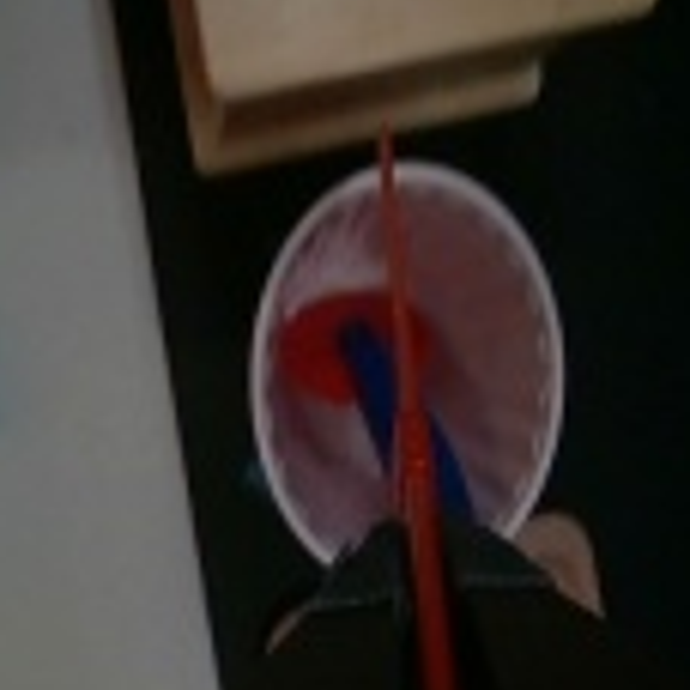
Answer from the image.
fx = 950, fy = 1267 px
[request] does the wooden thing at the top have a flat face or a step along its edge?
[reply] it has a step along its edge, with a lower ledge sticking out under the top part.
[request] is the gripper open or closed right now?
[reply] it looks closed, with its dark jaws held around a thin red stick.
[request] In this image, which is closer: the spot at (487, 335) or pixel (668, 142)?
[reply] It's the spot at (487, 335).
[request] Which is closer to the camera if you compare pixel (9, 529) and pixel (329, 9)?
[reply] It looks like pixel (329, 9) is nearer.
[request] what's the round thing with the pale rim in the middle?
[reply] a cup or similar container
